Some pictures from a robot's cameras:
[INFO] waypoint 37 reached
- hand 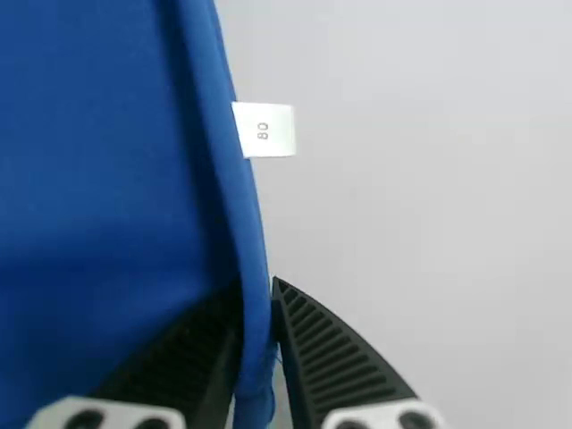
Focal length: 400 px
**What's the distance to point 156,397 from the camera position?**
0.080 meters.

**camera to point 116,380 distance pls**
0.084 meters.

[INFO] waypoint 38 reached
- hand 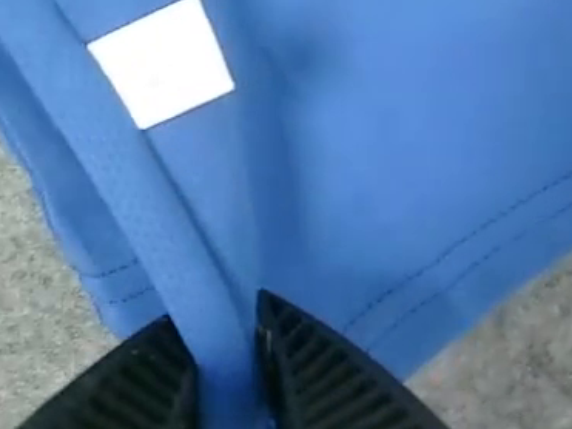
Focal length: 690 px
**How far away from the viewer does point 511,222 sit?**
0.174 meters.

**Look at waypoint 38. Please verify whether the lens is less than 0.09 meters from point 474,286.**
Nope.

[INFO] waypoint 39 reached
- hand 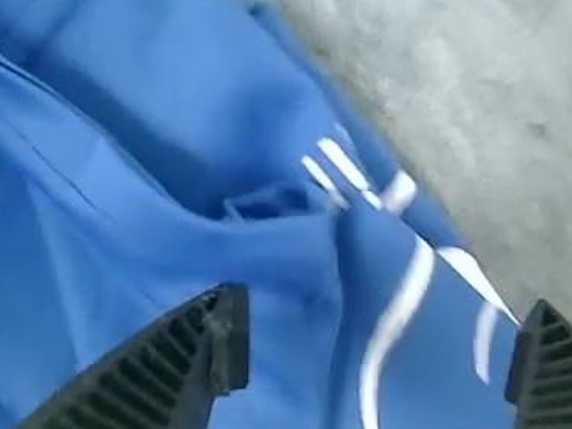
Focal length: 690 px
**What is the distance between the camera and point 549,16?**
0.173 meters.

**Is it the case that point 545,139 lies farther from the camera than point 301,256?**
Yep.

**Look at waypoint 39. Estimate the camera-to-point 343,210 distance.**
0.157 meters.

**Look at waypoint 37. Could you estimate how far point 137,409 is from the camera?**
0.073 meters.

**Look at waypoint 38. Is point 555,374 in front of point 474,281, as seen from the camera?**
Nope.

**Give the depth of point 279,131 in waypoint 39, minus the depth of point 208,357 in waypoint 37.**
0.063 meters.

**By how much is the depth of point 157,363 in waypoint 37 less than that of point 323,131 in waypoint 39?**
0.064 meters.

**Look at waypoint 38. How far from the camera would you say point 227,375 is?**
0.122 meters.

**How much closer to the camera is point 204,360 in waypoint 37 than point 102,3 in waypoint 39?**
0.057 meters.

